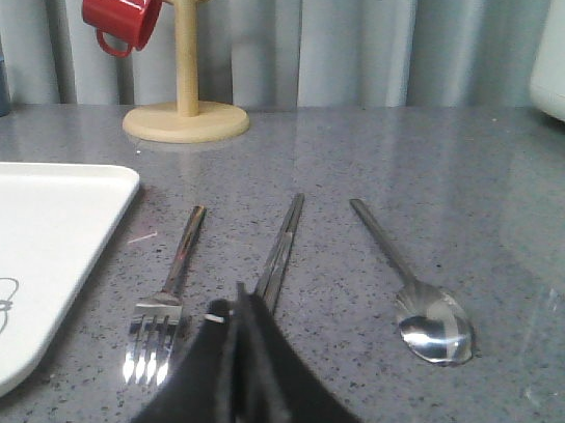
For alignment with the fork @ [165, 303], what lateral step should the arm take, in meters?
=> 0.037 meters left
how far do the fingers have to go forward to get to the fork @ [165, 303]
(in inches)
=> About 5.0 inches
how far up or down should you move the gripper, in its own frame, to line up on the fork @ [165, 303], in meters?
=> 0.072 meters down
